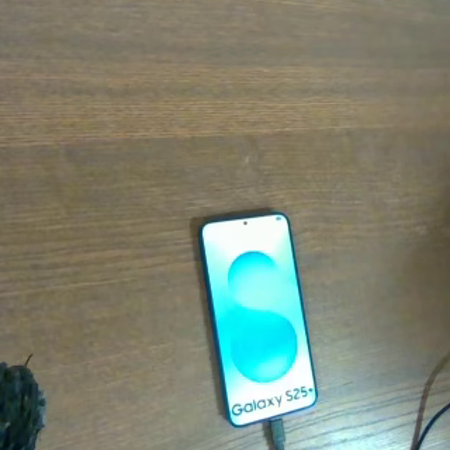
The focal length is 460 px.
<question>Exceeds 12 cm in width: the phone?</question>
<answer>nope</answer>
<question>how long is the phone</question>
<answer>15.8 cm</answer>
